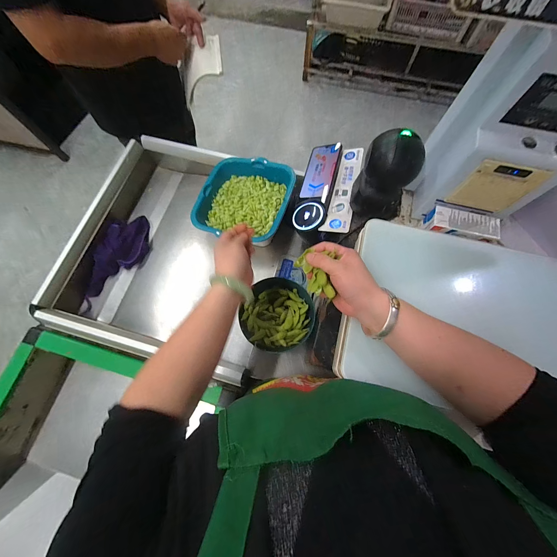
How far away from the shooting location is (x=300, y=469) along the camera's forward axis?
19.8cm

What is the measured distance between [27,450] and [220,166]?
88.5 cm

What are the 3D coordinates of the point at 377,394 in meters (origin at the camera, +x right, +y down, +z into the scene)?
(0.107, 0.126, 0.271)

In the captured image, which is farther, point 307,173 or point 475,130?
point 307,173

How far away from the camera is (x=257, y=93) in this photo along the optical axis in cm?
205.5

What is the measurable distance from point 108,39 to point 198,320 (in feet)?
2.391

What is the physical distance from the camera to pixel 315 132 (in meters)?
2.005

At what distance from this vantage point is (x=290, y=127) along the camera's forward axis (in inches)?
80.32

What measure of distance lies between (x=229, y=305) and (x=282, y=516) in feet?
0.789

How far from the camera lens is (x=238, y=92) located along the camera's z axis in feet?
6.485

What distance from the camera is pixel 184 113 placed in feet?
3.052

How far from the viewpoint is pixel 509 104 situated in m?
0.309

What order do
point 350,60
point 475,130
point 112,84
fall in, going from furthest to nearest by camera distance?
point 350,60, point 112,84, point 475,130

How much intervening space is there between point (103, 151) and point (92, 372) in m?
1.901

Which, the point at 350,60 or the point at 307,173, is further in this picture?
the point at 350,60

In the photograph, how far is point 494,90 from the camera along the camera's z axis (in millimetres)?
318

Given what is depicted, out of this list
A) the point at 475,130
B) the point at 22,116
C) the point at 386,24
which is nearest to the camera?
the point at 475,130

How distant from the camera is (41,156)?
182.8cm

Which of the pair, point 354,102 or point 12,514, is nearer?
point 12,514

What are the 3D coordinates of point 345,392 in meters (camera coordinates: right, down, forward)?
(0.076, 0.130, 0.285)

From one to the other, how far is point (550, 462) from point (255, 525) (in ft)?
0.941

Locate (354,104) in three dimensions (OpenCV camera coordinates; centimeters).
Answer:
(61.2, -140.5, 202.6)

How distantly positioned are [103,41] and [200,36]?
11.50 inches
